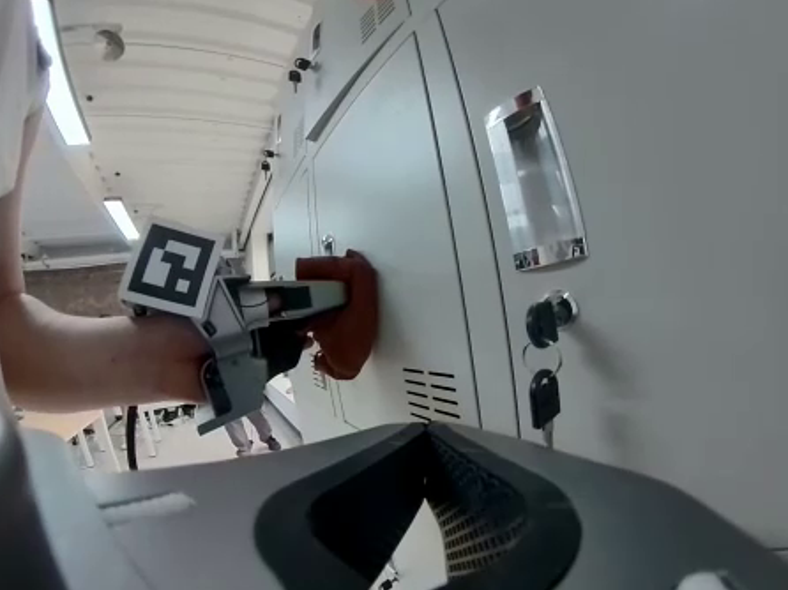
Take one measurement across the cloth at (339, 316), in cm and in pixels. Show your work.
True size ~ 6.4 cm
Endpoints: (312, 321), (376, 310)
Apparent size = sqrt((376 - 312)**2 + (321 - 310)**2) = 65 px
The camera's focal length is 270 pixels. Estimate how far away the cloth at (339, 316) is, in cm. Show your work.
Depth = focal length * true size / apparent size = 270 * 6.4 / 65 = 26.6 cm
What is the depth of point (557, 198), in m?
0.13
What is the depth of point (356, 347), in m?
0.25
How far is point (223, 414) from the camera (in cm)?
16.7
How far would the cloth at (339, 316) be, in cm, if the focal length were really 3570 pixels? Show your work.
Depth = focal length * true size / apparent size = 3570 * 6.4 / 65 = 351.5 cm
